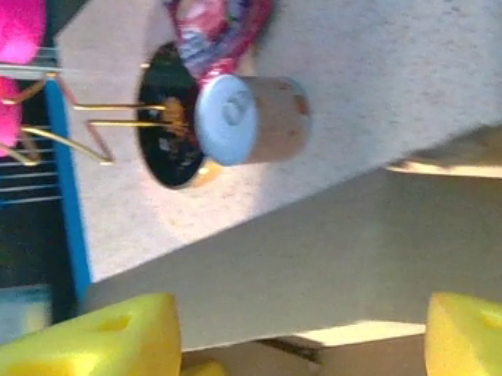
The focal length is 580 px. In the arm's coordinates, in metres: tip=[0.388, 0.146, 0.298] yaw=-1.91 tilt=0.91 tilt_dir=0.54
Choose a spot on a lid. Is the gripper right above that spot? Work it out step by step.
Lid: at (227, 114)
Going straight down, the gripper lands at: (408, 289)
Error right in the image ≈ -0.301 m
Error up in the image ≈ 0.058 m
Image right, in the arm's axes = (cos(yaw), sin(yaw)) = (cos(-1.91), sin(-1.91)) = (-0.333, -0.943)
Image up, in the arm's axes = (-sin(yaw), cos(yaw)) = (0.943, -0.333)
Move = error right · image right + error up · image up = -0.301 · (-0.333, -0.943) + 0.058 · (0.943, -0.333) = (0.155, 0.265) m
New position = tip + move = (0.388, 0.146) + (0.155, 0.265) = (0.543, 0.411) m
Distance to move = √(0.155² + 0.265²) = 0.307 m
Lined up (within 0.02 m)? 0.307 ≥ 0.02, so no
